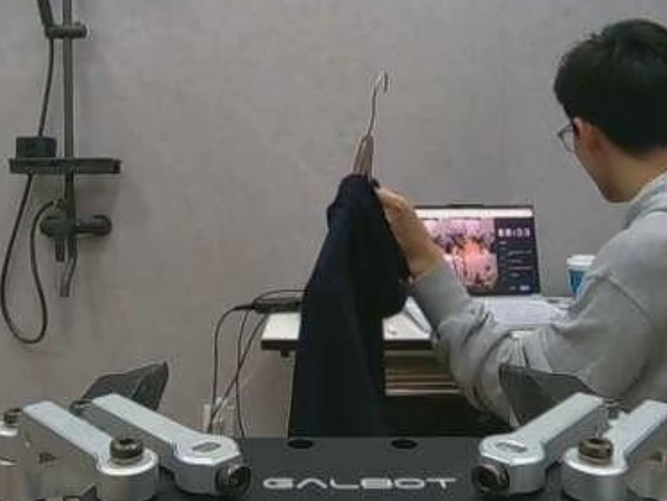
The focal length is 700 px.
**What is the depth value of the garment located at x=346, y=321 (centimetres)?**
78 cm.

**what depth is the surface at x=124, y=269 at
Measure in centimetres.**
197 cm.

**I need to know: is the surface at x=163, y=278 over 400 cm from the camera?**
No.

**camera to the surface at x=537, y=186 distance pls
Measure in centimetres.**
197 cm.

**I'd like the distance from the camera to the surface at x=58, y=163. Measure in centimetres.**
181 cm.

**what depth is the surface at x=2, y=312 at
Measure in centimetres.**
197 cm.

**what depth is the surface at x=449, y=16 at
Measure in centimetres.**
192 cm.

